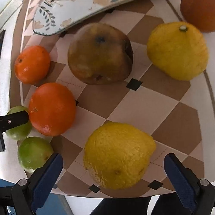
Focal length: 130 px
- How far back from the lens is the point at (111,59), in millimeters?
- ~99 millimeters
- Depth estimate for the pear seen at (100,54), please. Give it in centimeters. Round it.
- ~10 centimeters
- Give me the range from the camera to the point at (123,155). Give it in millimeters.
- ~94 millimeters
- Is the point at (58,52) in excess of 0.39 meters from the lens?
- no
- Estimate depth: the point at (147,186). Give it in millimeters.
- ~134 millimeters
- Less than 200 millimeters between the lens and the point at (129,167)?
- yes
